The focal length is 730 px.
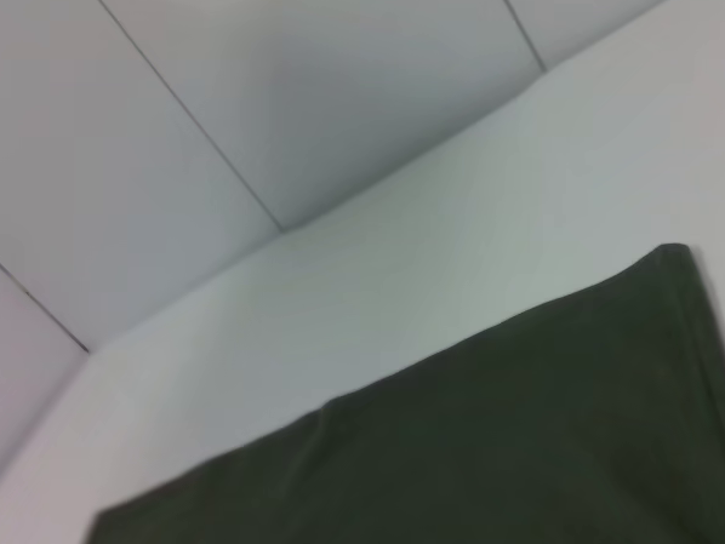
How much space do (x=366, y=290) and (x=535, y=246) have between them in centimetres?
19.3

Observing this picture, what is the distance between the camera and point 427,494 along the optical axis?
41.0 centimetres

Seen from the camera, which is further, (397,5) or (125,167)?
(125,167)

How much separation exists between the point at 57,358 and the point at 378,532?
86.6cm

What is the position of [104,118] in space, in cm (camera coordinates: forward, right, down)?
(96.7, -33.5, -20.1)

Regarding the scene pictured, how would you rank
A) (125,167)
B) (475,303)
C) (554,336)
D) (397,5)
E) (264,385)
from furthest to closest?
(125,167)
(397,5)
(264,385)
(475,303)
(554,336)

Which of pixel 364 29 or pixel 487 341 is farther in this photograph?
pixel 364 29

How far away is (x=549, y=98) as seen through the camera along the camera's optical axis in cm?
80.1

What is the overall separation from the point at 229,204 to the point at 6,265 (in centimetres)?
37.2

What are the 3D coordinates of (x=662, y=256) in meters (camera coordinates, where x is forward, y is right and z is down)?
(0.441, 0.179, -0.009)

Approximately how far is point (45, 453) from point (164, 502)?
15.90 inches

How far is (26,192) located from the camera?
1041 millimetres

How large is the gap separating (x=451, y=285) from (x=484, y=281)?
0.036 metres

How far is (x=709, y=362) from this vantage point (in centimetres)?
35.4

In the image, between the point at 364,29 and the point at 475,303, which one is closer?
the point at 475,303

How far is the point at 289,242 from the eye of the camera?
0.984m

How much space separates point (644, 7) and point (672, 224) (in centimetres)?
45.4

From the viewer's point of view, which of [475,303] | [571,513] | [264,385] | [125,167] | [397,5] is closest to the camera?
[571,513]

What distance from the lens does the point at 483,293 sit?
549 millimetres

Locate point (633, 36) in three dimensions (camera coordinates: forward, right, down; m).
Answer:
(0.789, 0.288, -0.251)

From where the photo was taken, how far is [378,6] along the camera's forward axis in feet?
2.791

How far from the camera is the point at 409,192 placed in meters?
0.845

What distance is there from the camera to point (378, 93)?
90.5 centimetres
